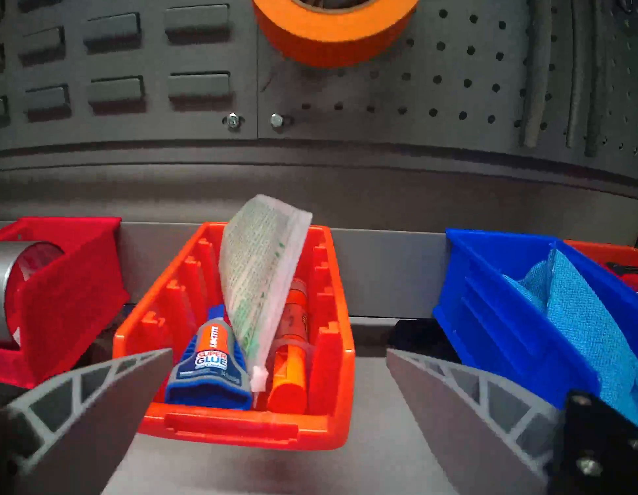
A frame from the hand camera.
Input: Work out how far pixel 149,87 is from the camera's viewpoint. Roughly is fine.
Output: Pixel 149,87 sits about 9 inches away.
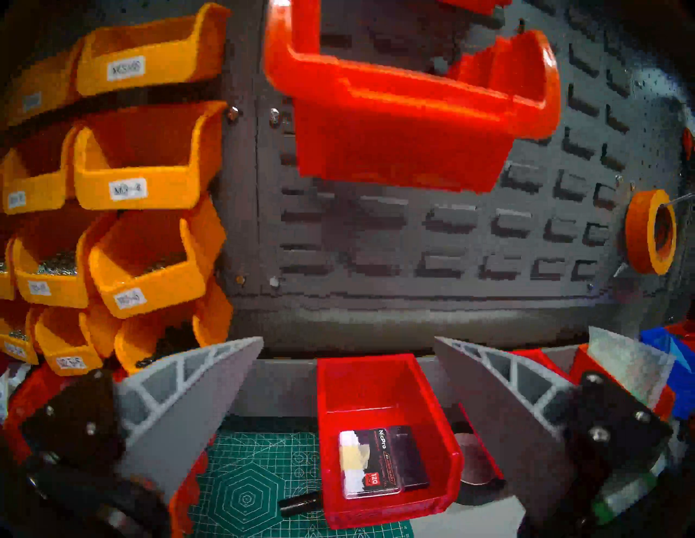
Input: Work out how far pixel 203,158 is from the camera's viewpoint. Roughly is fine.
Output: Pixel 203,158 sits about 6 inches away.
